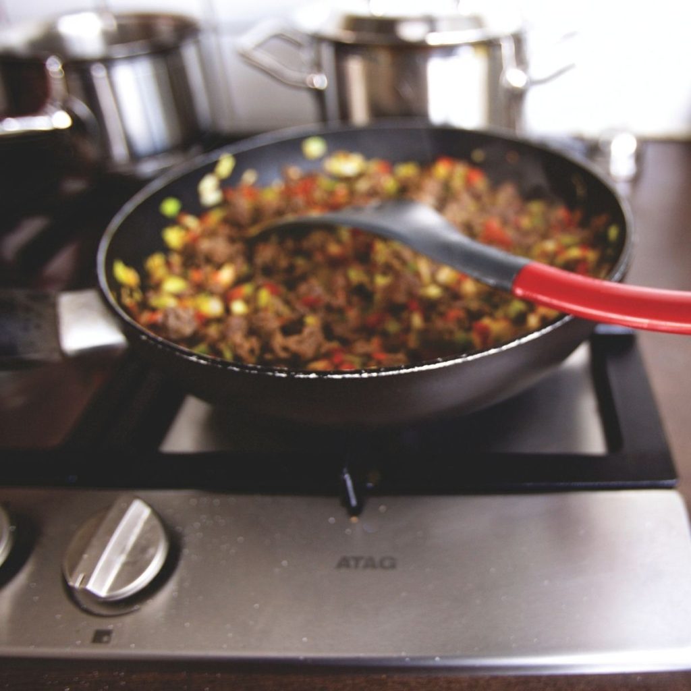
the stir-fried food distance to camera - 21.3 in
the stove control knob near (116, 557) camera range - 15.7 in
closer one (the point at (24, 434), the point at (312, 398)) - The point at (312, 398)
